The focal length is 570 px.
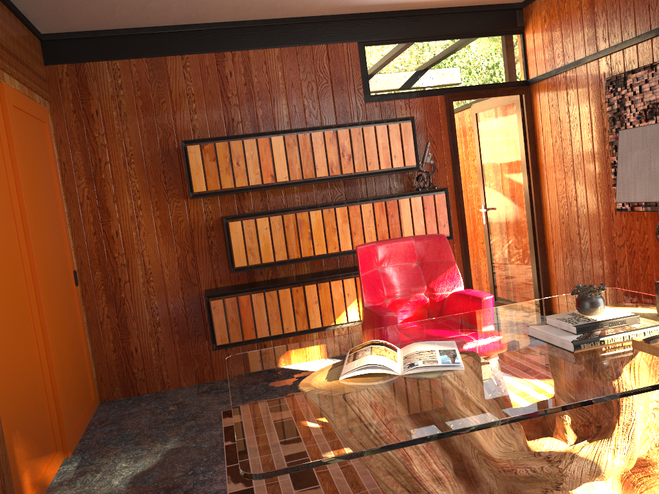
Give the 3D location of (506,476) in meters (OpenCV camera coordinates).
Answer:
(0.60, 0.78, 1.94)

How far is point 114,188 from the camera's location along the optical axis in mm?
4015

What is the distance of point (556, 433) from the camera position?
2.19 metres

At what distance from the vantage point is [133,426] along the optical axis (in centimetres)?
354

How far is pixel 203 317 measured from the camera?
4.20 m

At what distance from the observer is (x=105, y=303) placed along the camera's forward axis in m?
4.05

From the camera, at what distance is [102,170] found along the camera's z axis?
13.1ft

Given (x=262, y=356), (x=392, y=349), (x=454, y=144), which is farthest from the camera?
(x=454, y=144)

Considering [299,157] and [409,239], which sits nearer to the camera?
[409,239]

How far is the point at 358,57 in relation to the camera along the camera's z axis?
14.2 feet

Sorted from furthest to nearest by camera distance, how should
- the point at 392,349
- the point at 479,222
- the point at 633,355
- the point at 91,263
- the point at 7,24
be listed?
the point at 479,222 > the point at 91,263 > the point at 7,24 > the point at 392,349 > the point at 633,355

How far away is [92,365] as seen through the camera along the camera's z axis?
13.2ft

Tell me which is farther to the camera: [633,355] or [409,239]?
[409,239]

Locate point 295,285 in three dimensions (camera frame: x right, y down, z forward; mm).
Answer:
(-244, 276, 4038)

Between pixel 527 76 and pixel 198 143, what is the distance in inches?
106

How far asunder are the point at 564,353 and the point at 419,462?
61 centimetres

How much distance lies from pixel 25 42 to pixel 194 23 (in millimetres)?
1102

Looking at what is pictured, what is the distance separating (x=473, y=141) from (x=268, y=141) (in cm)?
261

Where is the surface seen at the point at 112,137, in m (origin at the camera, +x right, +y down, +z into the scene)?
(-1.51, -0.76, 3.99)

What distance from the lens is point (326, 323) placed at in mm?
4072

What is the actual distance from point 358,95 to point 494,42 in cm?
122

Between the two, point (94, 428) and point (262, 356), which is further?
point (94, 428)

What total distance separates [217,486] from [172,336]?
5.63ft
